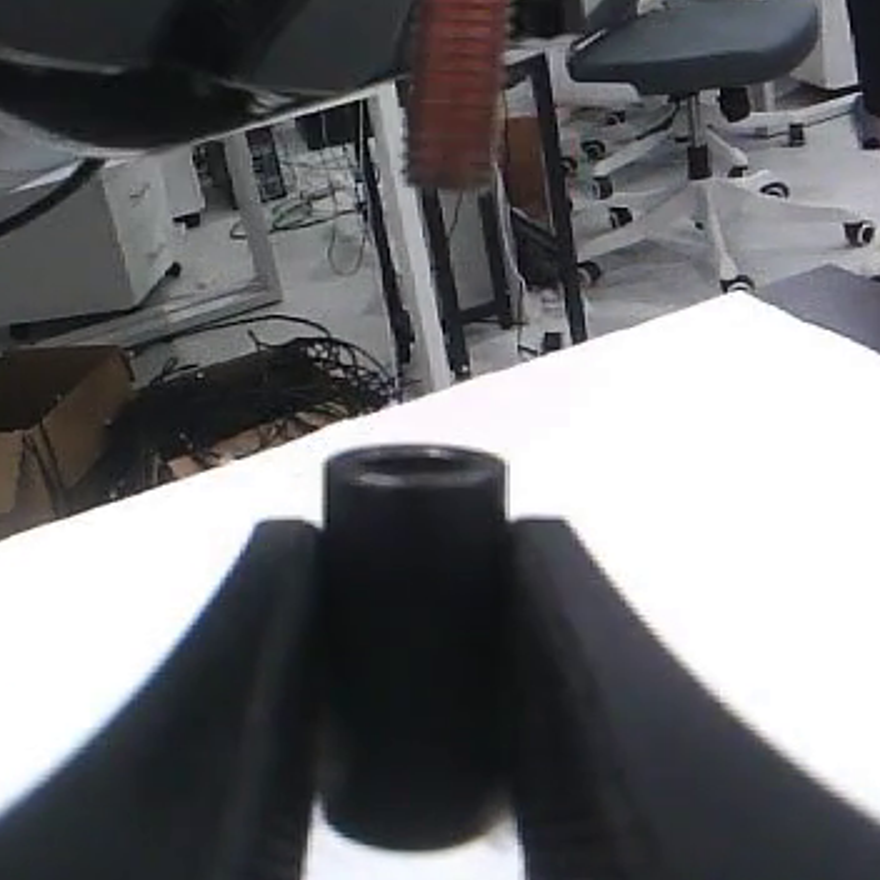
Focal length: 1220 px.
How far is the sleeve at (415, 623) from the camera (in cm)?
10.2
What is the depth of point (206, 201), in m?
3.552
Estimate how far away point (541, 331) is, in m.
2.433
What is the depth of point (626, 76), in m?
2.422
